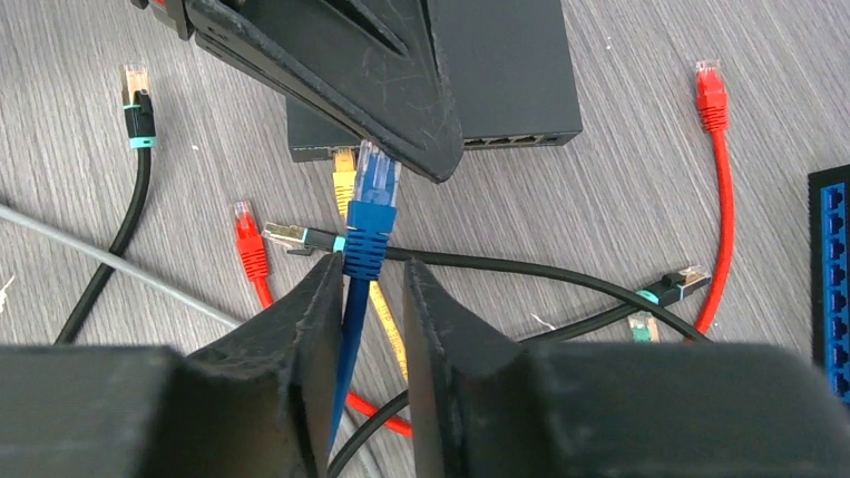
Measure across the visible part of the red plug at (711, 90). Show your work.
True size ≈ 4.3 cm
Edges: (710, 62), (713, 132)
Size in the image = √((713 - 710)² + (132 - 62)²) = 70 px
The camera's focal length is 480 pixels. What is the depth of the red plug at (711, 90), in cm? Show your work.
Depth = focal length × true size / size in the image = 480 × 4.3 / 70 = 29.5 cm
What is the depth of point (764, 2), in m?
0.31
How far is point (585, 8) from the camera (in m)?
0.30
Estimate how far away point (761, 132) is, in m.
0.29
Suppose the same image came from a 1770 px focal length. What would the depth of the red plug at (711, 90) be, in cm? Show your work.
Depth = focal length × true size / size in the image = 1770 × 4.3 / 70 = 108.7 cm
